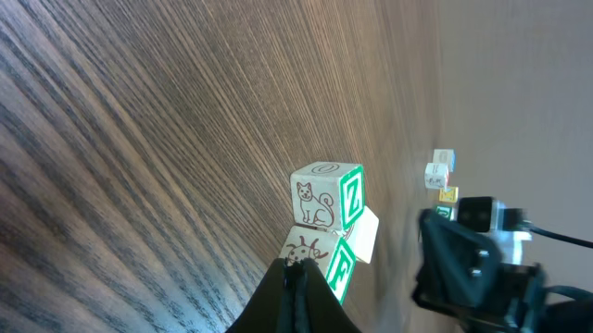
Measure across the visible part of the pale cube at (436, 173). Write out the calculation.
True span: about 4.0 cm
Edge pixels: (436, 163), (436, 189)
Apparent span = 189 - 163 = 26 px
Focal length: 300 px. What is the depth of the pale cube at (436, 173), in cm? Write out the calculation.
Depth = focal length * true span / apparent span = 300 * 4.0 / 26 = 46.2 cm
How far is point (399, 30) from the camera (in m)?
0.31
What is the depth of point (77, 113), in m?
0.08
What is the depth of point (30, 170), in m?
0.07
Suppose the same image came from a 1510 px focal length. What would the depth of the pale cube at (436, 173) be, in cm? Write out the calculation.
Depth = focal length * true span / apparent span = 1510 * 4.0 / 26 = 232.3 cm
